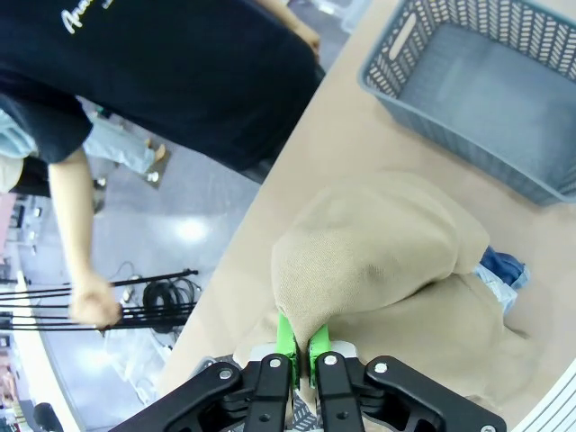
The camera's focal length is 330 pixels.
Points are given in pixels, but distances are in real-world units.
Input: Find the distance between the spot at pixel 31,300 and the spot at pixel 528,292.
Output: 84.0 inches.
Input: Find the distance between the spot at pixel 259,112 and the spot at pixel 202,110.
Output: 4.5 inches.
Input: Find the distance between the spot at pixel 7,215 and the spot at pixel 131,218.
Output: 103.9 inches.
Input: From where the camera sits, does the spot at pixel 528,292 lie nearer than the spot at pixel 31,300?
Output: Yes.
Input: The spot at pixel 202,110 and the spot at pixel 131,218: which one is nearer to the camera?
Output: The spot at pixel 202,110.
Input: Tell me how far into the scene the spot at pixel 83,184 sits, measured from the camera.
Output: 18.5 inches.
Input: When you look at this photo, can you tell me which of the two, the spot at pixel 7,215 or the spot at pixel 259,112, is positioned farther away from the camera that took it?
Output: The spot at pixel 7,215.
